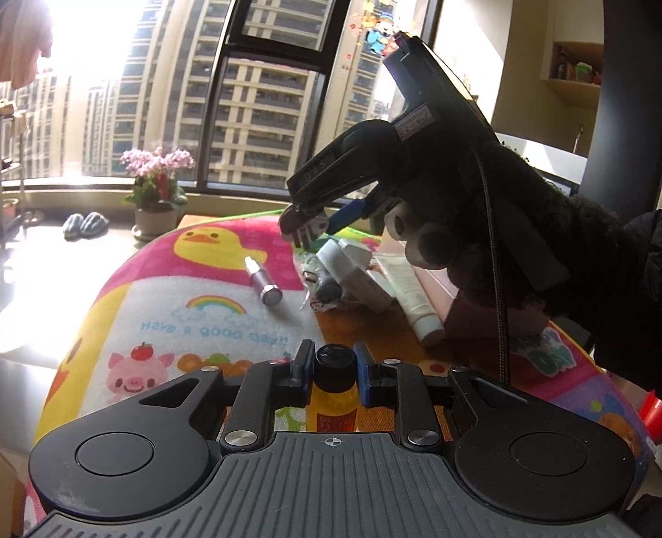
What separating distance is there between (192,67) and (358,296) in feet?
6.703

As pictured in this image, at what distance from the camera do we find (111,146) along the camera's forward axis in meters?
1.583

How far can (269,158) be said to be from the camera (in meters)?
1.988

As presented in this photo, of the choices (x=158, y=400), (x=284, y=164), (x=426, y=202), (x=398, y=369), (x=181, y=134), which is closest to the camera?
(x=158, y=400)

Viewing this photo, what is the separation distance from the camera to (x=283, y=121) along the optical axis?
1.885 metres

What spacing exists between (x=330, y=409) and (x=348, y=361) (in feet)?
0.343

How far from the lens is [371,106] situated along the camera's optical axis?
2019 mm

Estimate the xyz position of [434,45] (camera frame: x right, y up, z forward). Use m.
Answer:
(0.764, 1.692, 1.748)

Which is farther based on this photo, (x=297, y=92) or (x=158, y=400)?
(x=297, y=92)

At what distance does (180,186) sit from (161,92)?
682 millimetres

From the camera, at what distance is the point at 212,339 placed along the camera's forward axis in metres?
0.233

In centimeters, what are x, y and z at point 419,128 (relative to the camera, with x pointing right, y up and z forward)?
(5.3, 8.8, 16.7)

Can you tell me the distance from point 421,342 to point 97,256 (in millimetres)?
1620

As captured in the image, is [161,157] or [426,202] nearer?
[426,202]

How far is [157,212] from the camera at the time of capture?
1.486 m

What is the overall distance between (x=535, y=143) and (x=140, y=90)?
7.616 ft

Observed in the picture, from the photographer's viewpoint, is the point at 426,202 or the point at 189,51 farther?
the point at 189,51

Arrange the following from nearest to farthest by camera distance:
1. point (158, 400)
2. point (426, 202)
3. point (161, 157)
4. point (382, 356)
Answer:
point (158, 400), point (426, 202), point (382, 356), point (161, 157)

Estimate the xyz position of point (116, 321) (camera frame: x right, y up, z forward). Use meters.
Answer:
(-0.192, -0.043, 0.225)

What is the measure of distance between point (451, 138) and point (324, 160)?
3.25 inches

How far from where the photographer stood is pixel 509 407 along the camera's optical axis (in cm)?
7.2

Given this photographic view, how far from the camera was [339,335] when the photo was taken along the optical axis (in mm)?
287

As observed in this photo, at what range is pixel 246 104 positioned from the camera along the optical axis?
1745 millimetres
